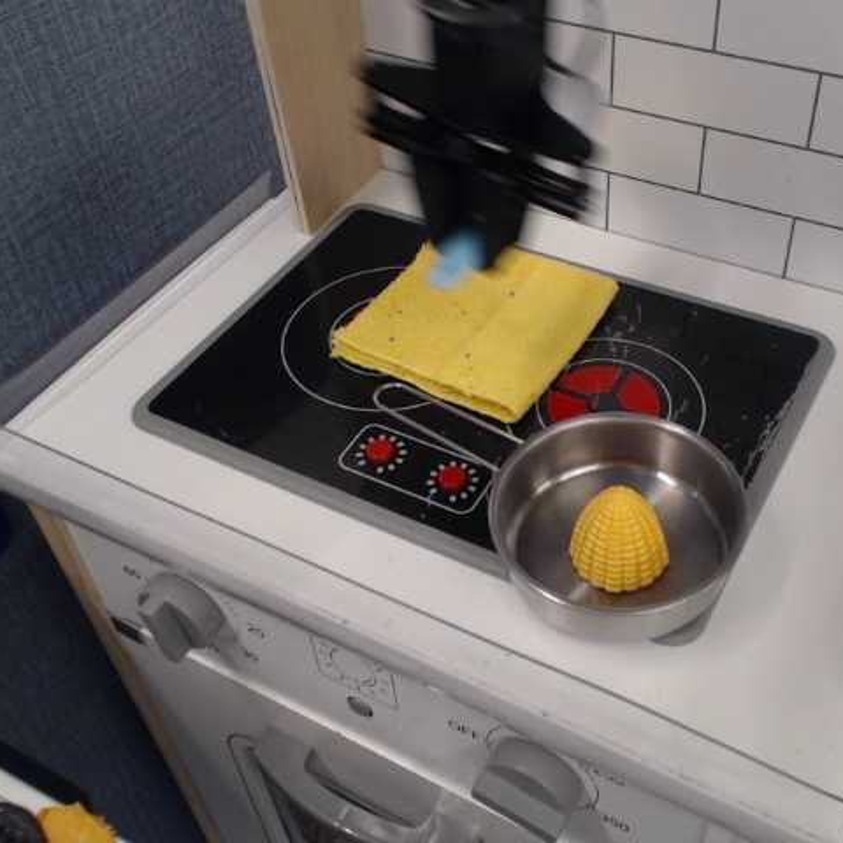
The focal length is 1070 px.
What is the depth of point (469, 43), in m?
0.369
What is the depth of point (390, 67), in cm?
41.7
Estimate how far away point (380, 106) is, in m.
0.426
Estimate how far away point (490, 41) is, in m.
0.365
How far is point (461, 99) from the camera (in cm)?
38.8
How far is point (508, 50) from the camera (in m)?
0.377
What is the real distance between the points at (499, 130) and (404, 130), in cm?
4.8
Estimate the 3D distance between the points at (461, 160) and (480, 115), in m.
0.032
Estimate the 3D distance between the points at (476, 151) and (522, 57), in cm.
4.2
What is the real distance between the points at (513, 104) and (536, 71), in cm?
1.8
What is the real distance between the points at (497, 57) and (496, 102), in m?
0.018
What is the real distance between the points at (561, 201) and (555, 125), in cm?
2.8
